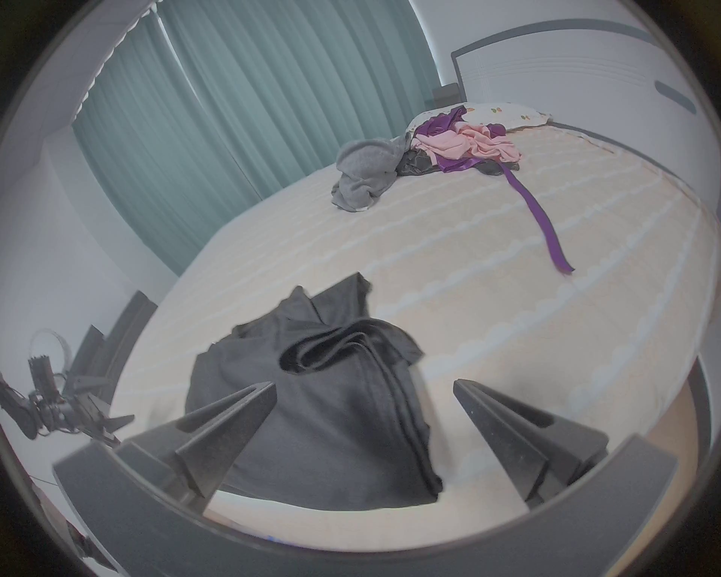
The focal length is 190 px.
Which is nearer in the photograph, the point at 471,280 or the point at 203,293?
the point at 471,280

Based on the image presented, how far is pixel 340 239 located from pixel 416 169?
0.926 feet

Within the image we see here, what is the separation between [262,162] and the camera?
129.6 centimetres

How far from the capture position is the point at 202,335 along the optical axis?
324 millimetres

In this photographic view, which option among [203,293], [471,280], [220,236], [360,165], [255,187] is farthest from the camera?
[255,187]

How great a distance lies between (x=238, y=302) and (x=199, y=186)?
1.810 m

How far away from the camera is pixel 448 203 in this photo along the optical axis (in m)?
0.291

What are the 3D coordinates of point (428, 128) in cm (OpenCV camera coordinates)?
(16.9, -39.6, 38.1)

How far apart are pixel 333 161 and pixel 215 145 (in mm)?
990

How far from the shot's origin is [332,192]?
0.522 m

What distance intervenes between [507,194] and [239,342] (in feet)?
1.486

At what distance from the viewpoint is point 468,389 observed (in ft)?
0.254

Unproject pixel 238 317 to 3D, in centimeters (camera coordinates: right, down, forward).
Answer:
(-21.5, 5.0, 30.7)

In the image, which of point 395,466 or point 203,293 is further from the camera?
point 203,293

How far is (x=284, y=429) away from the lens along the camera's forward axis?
0.437ft

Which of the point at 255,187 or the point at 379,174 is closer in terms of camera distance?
the point at 379,174

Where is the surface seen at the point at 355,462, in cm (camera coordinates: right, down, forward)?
(-0.3, 11.7, 10.5)

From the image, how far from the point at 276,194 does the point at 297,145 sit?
19.70 inches

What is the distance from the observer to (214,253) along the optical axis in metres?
0.779

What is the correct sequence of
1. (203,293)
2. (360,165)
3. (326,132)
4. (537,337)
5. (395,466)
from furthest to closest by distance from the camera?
1. (326,132)
2. (203,293)
3. (360,165)
4. (537,337)
5. (395,466)

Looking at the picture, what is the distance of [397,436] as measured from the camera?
0.111 metres

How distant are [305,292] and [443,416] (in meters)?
0.228

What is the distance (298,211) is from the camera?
58.1 cm
